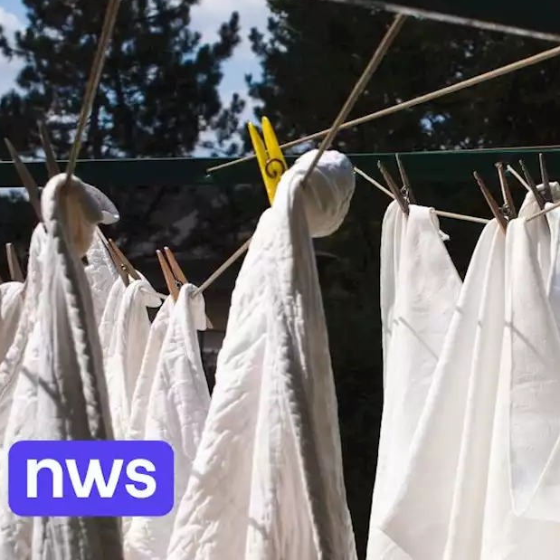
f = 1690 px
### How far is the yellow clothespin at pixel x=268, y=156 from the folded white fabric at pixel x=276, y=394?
24.7 cm.

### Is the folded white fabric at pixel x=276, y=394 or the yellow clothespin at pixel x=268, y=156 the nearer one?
The folded white fabric.

